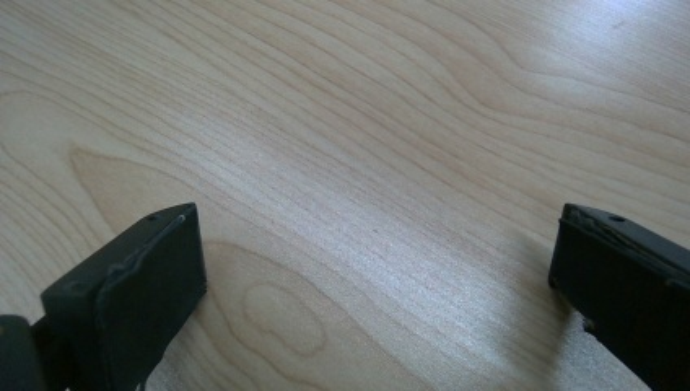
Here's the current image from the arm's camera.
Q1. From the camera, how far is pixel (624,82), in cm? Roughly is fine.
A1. 13 centimetres

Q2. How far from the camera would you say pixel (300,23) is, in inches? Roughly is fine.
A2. 6 inches

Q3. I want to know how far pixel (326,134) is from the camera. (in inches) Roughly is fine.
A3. 5 inches

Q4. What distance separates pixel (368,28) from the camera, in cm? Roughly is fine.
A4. 14 centimetres

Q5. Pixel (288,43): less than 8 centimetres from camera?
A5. No

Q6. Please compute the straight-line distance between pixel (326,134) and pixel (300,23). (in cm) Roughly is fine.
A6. 6 centimetres

